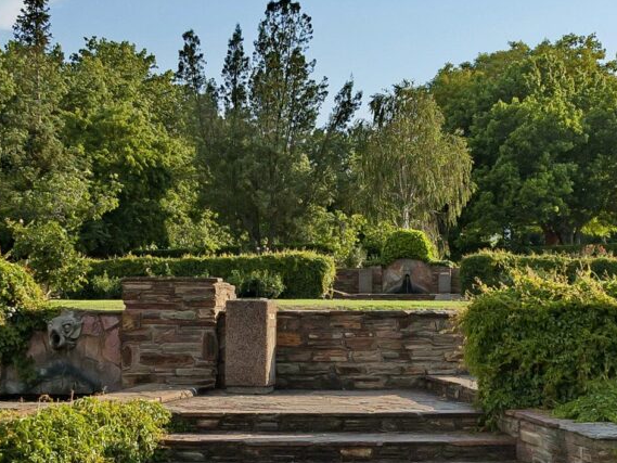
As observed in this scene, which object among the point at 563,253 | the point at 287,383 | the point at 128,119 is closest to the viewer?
the point at 287,383

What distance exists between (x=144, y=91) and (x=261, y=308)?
137ft

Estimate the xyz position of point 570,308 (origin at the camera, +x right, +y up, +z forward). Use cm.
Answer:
(202, -60, 716)

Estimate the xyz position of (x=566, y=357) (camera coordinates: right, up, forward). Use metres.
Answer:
(1.98, -0.97, 7.08)

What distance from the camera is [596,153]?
3895 cm

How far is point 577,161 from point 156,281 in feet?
106

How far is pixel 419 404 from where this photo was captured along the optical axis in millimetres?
8115

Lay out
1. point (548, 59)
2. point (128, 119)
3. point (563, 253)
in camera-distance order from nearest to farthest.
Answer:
point (563, 253) < point (128, 119) < point (548, 59)

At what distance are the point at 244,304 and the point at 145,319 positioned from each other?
39.3 inches

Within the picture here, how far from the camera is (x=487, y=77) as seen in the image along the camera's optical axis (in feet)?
155

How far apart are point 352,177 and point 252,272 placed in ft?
56.5

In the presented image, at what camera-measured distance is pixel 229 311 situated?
30.6 feet

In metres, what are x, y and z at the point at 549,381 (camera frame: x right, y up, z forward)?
(1.85, -1.15, 7.10)

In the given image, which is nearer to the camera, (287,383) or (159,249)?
(287,383)

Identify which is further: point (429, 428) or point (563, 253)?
point (563, 253)

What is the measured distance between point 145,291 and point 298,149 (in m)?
24.4

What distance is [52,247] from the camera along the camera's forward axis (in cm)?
1590

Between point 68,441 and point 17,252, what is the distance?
12849 millimetres

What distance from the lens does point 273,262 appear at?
17830 millimetres

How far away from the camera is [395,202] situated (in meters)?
33.7

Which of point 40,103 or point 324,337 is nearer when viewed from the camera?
point 324,337

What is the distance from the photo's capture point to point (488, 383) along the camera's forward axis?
738cm

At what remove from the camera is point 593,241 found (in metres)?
48.3
